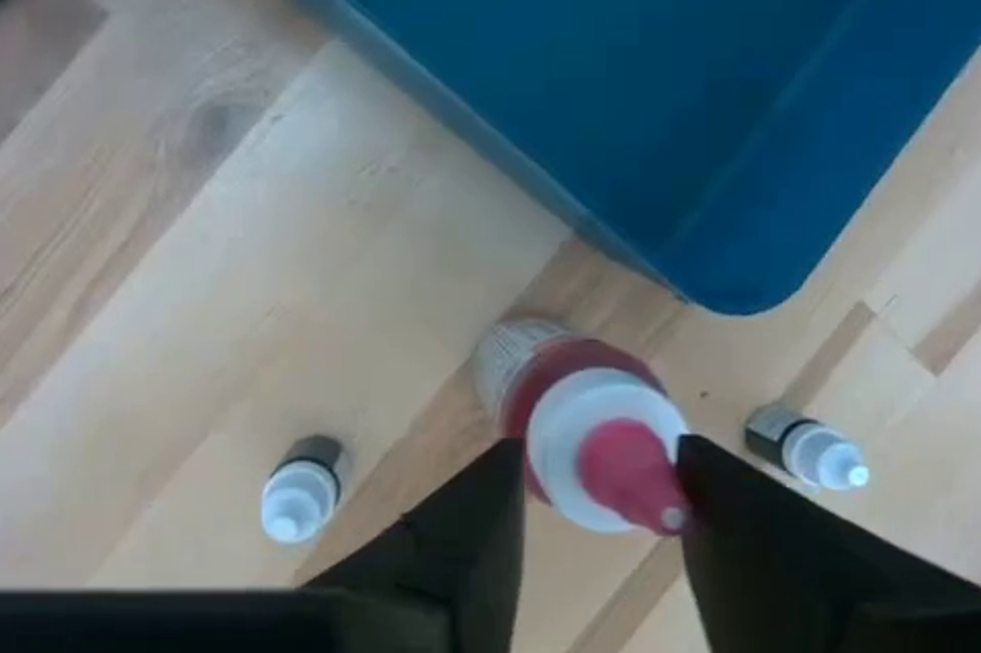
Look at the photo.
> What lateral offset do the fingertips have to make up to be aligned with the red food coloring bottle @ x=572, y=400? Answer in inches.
0.2 left
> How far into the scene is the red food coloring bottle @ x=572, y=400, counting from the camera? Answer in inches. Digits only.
4.5
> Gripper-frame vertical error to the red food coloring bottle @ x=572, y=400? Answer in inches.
0.4 up
